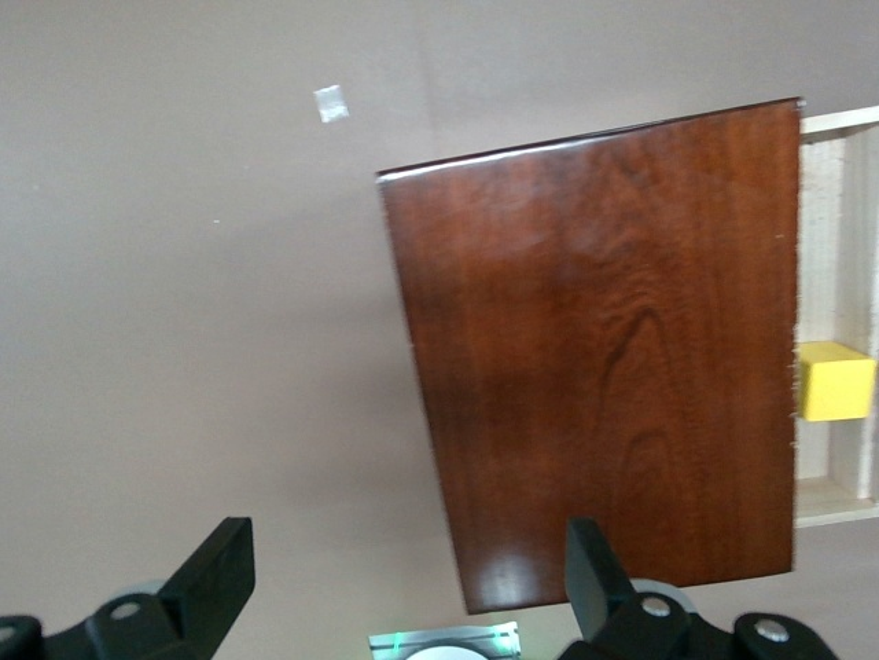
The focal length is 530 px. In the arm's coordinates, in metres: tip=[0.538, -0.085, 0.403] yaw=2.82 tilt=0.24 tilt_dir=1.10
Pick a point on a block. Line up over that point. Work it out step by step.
Block: pixel (838, 374)
Going straight down, the gripper lands at: (438, 335)
Gap right in the picture ≈ 0.300 m
Gap up in the picture ≈ -0.049 m
Picture right, in the arm's axes = (cos(yaw), sin(yaw)) = (cos(2.82), sin(2.82)) = (-0.949, 0.316)
Picture up, in the arm's axes = (-sin(yaw), cos(yaw)) = (-0.316, -0.949)
Move = gap right × picture right + gap up × picture up = 0.300 × (-0.949, 0.316) + (-0.049) × (-0.316, -0.949) = (-0.269, 0.141) m
Target = tip + move = (0.538, -0.085) + (-0.269, 0.141) = (0.269, 0.056) m
Length of the move = √((-0.269)² + 0.141²) = 0.304 m
Lined up before moving (within 0.02 m)? 0.304 ≥ 0.02, so no
